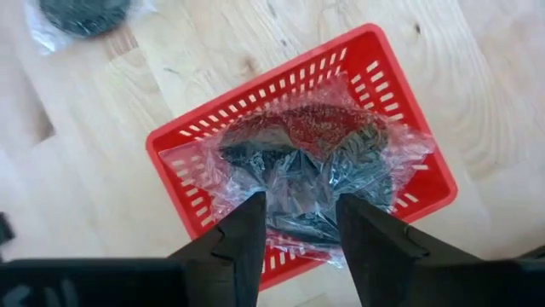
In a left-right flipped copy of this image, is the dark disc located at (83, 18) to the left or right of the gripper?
right
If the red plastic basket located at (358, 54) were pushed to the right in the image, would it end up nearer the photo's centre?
no
